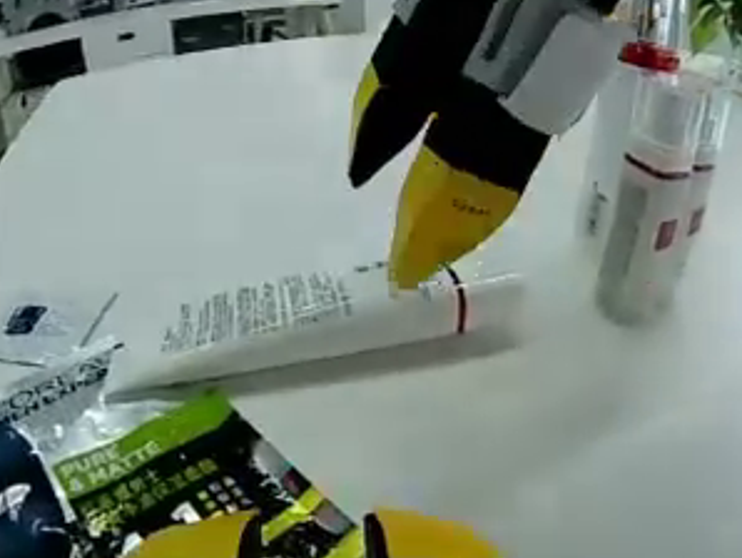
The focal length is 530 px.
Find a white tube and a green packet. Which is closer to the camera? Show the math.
White tube: pixel (309, 315), depth ≈ 21.4 cm
Green packet: pixel (192, 464), depth ≈ 17.9 cm
Compare the depths: 17.9 < 21.4
Closer: green packet
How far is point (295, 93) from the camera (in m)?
0.618
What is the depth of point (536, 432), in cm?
18.3
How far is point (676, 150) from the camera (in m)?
0.180
